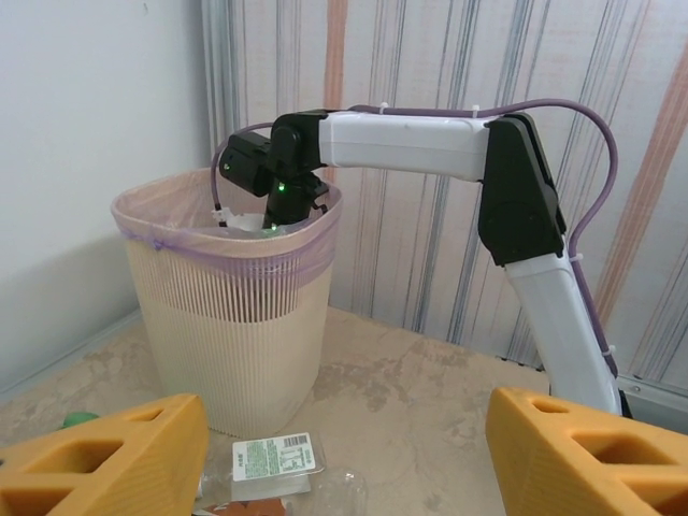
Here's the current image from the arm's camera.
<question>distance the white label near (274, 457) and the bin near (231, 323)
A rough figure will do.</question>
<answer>about 17 cm</answer>
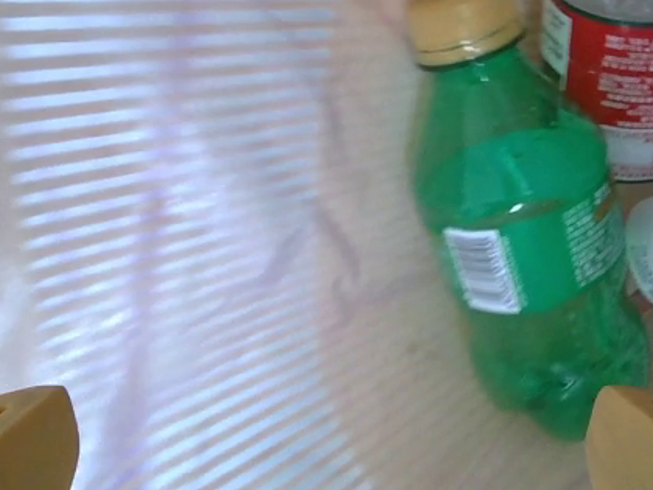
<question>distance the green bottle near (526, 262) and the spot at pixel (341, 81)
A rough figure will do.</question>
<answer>about 8 cm</answer>
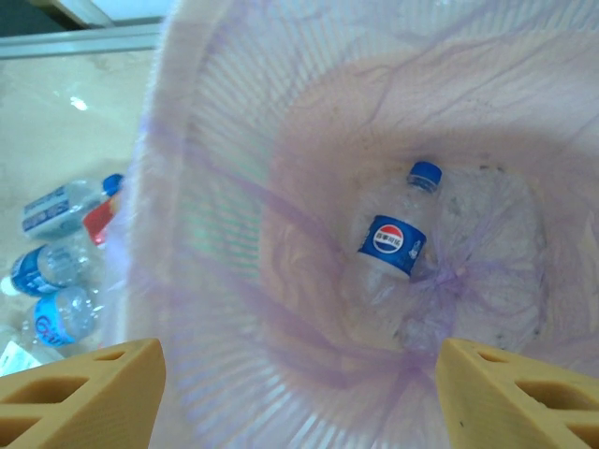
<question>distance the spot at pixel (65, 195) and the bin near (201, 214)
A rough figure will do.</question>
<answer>about 41 cm</answer>
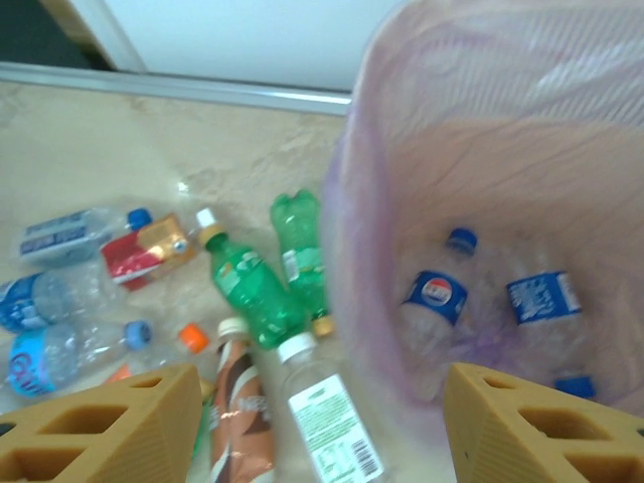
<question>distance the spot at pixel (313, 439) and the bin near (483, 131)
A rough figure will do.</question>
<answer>about 30 cm</answer>
